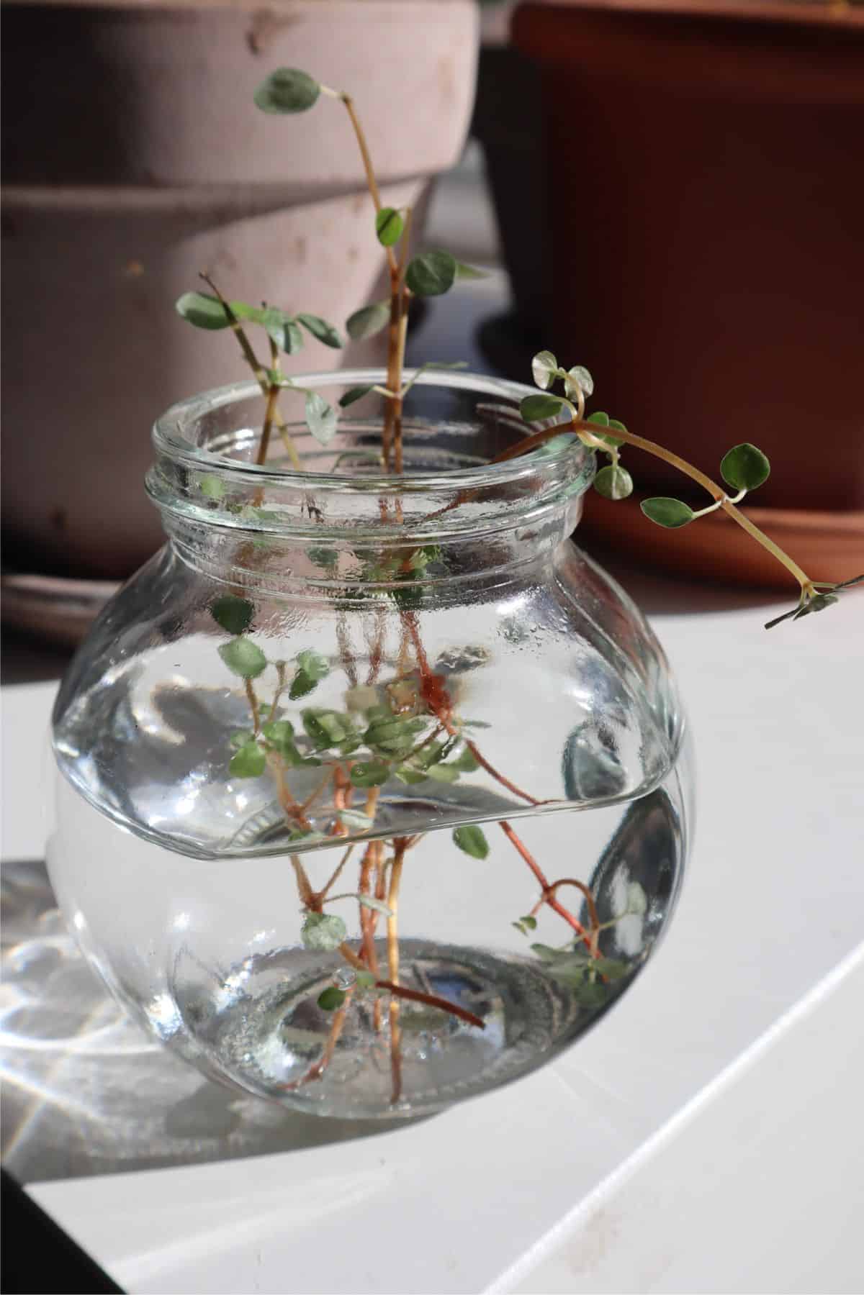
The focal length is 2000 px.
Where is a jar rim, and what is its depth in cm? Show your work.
Pixel: (343, 480)
Edge pixels: (153, 434), (588, 450)
Size in pixels = √((588 − 153)² + (450 − 434)²) = 435 px
True size ≈ 6.0 cm
Distance from the camera = focal length × true size / size in pixels = 2000 × 6.0 / 435 = 27.6 cm
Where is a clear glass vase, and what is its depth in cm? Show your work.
Pixel: (371, 755)
Edge pixels: (371, 372), (371, 1113)
Size in pixels = 1113 − 372 = 741 px
True size ≈ 10.8 cm
Distance from the camera = focal length × true size / size in pixels = 2000 × 10.8 / 741 = 29.1 cm
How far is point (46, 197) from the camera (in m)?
0.37
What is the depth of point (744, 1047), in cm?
31.7
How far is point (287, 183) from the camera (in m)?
0.38
